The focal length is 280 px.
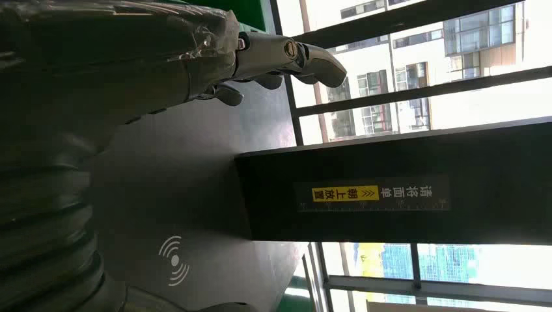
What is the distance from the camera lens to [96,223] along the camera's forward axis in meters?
0.231

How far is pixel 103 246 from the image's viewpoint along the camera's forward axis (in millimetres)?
233

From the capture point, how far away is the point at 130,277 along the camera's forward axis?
255 millimetres
